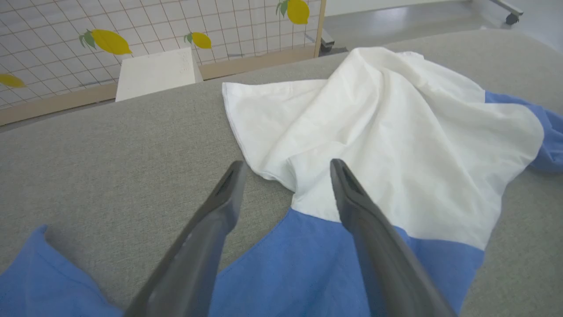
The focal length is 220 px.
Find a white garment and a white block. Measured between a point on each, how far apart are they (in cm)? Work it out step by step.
White garment: pixel (434, 148), depth ≈ 20.2 cm
White block: pixel (159, 71), depth ≈ 64.9 cm
Difference across the image ≈ 56.6 cm
Depth difference = 64.9 − 20.2 = 44.7 cm
Total distance = √(difference across the image² + depth difference²) = √(56.6² + 44.7²) = 72.1 cm
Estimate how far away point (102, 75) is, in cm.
70.0
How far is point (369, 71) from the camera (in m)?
0.258
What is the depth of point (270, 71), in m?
0.321
